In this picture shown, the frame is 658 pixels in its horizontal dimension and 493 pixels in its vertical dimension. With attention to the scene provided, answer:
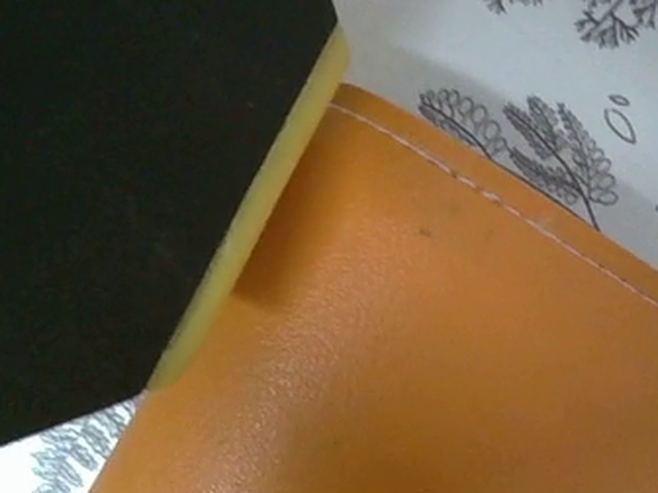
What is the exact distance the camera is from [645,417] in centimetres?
8.6

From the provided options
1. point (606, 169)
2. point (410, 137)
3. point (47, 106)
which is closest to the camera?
point (47, 106)

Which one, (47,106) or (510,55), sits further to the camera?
(510,55)

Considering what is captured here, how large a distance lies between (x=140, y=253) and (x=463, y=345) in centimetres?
4.2

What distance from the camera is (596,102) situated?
0.103 meters

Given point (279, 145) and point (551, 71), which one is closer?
point (279, 145)

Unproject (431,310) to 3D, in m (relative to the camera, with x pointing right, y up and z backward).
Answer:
(0.012, -0.007, -0.085)

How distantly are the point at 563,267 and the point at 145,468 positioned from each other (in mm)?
54

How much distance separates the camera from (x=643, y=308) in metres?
0.085

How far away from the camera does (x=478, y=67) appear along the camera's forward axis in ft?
0.332

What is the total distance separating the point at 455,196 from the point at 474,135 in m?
0.021

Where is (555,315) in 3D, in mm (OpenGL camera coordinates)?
(26, -8, -85)

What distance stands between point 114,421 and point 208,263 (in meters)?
0.049

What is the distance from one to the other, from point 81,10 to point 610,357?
0.220ft

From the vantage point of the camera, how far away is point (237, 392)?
0.290ft

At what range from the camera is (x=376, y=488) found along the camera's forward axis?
88mm

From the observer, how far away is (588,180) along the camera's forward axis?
104mm

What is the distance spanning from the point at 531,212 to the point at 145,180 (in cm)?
4.6

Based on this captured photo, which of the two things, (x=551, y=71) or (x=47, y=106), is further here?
(x=551, y=71)

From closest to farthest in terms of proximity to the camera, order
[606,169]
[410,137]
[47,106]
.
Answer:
1. [47,106]
2. [410,137]
3. [606,169]

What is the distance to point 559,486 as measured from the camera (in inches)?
3.43

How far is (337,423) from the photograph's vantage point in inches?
3.45

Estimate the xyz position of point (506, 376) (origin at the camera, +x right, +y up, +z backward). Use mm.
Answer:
(20, -15, -86)
